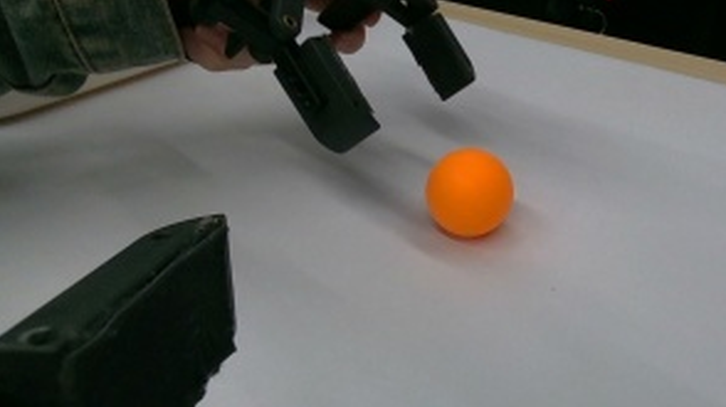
Question: How wide should I open the fingers to get around the ball?
1) 0.04m
2) 0.06m
Answer: 1)

Question: i need the depth for the ball
1) 0.66m
2) 0.23m
3) 0.39m
Answer: 2)

